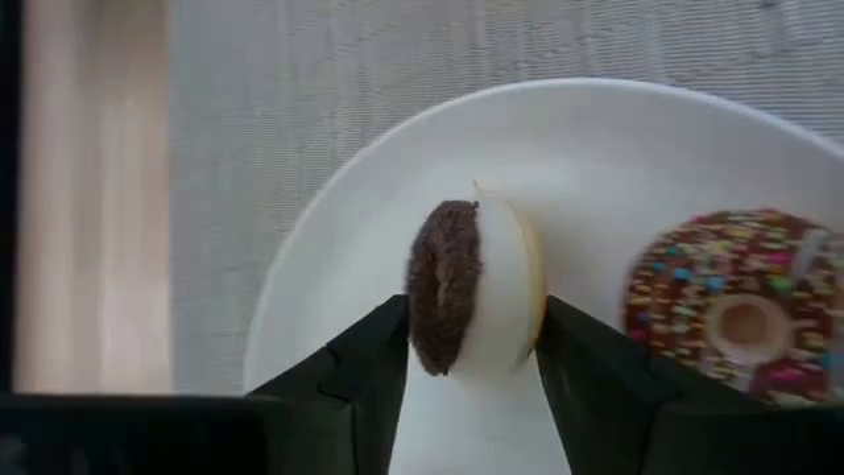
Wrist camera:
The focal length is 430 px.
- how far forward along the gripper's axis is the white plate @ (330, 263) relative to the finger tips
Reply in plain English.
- Along the tool axis, the white plate @ (330, 263) sits beyond the tool tip by 0.040 m.
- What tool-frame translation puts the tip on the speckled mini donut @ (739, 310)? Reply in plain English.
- Measured from the fingertips in the gripper frame, the speckled mini donut @ (739, 310) lies 0.050 m to the right, 0.015 m up and 0.024 m back.
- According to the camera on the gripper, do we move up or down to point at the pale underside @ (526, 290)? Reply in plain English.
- To line up on the pale underside @ (526, 290), the camera view shows the gripper should go up.
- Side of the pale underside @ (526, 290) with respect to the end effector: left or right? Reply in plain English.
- Relative to the gripper, the pale underside @ (526, 290) is on the right.
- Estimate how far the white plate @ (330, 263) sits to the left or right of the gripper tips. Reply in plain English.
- The TCP must translate sideways to align with the white plate @ (330, 263), by 0.044 m to the left.
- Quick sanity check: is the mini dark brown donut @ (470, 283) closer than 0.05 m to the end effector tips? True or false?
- True
